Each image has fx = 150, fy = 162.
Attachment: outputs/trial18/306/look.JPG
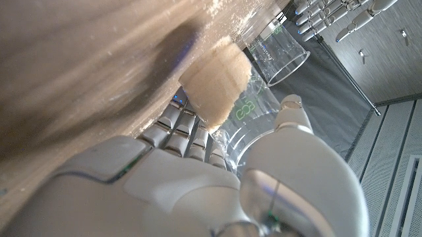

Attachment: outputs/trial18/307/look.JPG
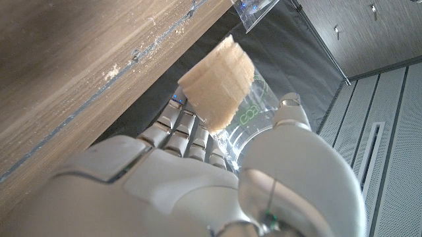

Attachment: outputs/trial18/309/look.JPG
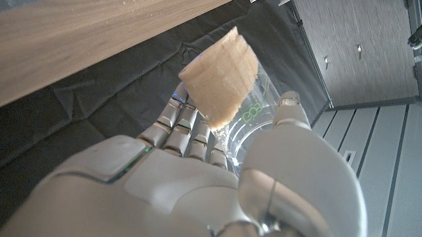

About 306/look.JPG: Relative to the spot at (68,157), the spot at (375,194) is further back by 1201 mm.
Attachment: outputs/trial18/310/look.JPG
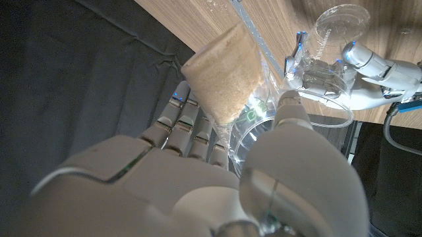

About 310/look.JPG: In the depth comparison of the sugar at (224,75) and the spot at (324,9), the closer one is the sugar at (224,75).
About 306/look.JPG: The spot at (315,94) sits 880 mm from the camera.
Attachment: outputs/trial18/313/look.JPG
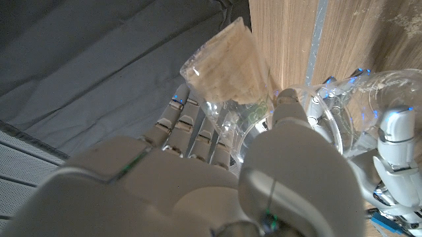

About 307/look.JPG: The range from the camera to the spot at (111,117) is 433 mm.
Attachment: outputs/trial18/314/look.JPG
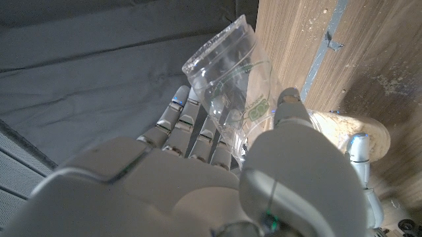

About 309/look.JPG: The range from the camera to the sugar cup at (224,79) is 97 mm.
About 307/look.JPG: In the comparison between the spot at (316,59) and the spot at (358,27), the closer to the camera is the spot at (316,59).
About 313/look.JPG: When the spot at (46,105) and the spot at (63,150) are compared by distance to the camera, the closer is the spot at (46,105).
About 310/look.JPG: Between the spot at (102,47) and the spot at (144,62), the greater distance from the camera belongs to the spot at (144,62).
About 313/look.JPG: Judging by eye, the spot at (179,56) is 487 mm from the camera.
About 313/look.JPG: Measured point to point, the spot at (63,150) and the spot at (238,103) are 754 mm apart.
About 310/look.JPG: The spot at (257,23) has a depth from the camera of 331 mm.
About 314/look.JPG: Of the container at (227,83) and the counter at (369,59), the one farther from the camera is the counter.
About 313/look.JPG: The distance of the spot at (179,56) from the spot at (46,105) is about 433 mm.
